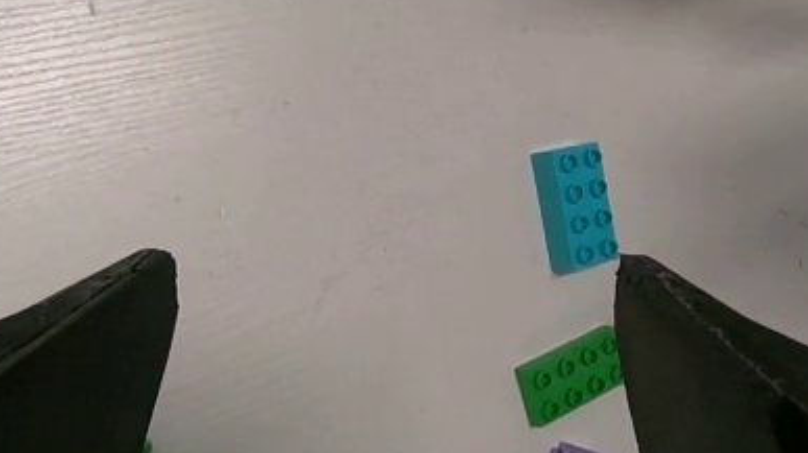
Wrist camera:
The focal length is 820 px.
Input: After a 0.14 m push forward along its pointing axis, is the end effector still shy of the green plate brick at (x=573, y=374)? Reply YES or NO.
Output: NO
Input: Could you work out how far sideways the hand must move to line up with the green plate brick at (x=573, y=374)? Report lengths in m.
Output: Just about 0.084 m to the right.
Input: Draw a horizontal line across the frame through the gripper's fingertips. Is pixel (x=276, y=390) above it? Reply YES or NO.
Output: NO.
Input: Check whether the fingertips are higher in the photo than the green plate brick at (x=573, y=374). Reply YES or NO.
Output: YES.
